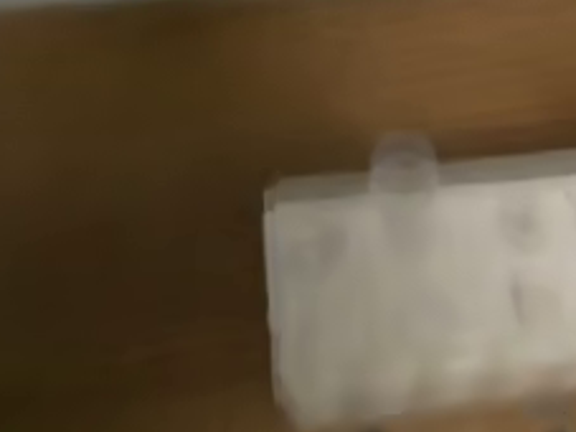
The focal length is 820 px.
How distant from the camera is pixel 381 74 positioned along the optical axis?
0.362 m

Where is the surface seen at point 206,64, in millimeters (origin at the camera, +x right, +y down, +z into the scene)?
(-33, -66, 369)

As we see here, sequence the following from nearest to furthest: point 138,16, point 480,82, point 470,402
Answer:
point 470,402
point 480,82
point 138,16

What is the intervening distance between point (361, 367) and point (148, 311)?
0.355ft

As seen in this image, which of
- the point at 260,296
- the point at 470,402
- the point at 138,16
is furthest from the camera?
the point at 138,16

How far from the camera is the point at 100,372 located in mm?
326

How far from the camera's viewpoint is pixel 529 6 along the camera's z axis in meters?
0.370

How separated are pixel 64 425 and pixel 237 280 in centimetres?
7.8

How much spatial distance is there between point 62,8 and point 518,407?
0.851 ft

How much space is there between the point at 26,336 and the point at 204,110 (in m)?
0.111

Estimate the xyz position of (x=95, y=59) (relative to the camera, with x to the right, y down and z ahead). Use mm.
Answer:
(-79, -67, 374)

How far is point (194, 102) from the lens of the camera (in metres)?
0.363

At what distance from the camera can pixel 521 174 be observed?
13.39 inches

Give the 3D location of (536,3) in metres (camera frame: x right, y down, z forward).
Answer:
(0.117, -0.100, 0.370)

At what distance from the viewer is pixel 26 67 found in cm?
37.5

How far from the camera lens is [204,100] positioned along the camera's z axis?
14.30 inches

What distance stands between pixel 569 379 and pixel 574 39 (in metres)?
0.158

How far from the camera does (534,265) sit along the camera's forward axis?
0.774ft

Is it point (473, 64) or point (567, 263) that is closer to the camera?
point (567, 263)

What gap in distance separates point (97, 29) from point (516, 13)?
0.187 m

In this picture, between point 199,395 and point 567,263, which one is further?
point 199,395

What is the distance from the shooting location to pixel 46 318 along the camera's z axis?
0.335m

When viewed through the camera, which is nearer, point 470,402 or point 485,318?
point 485,318
